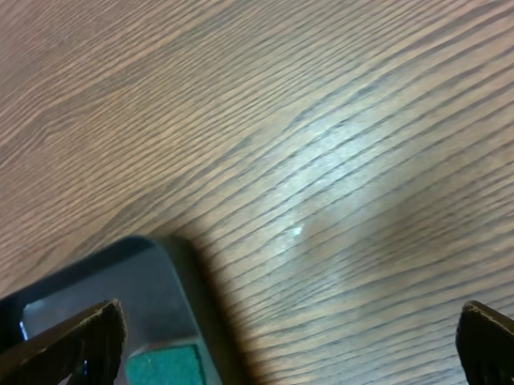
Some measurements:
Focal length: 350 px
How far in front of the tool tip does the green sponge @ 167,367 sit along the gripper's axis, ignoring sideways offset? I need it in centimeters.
Around 9.7 cm forward.
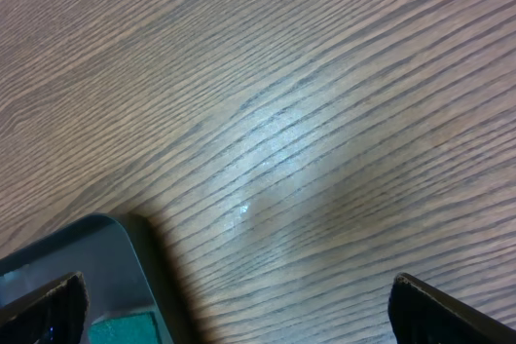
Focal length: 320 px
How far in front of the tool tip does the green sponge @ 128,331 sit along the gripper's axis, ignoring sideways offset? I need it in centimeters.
Around 9.9 cm forward.
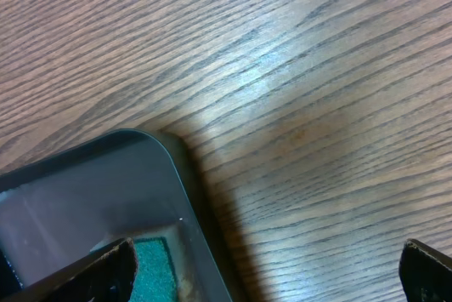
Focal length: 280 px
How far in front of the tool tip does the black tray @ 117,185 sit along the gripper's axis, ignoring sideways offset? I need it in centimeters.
Around 9.7 cm forward.
